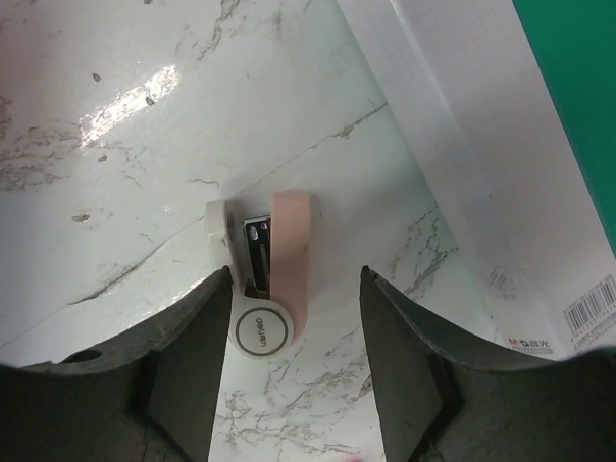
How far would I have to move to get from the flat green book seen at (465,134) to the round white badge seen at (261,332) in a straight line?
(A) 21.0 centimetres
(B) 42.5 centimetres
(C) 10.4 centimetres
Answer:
C
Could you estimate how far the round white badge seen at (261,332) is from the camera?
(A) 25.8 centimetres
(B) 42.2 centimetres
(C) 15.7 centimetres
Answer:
C
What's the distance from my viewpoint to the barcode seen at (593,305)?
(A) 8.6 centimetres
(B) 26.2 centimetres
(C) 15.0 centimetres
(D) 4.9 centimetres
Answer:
C
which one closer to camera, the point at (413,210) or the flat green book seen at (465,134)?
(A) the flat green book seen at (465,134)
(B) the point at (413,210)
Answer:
A
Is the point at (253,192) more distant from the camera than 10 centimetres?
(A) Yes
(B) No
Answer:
A
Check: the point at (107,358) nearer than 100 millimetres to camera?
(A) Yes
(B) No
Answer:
A
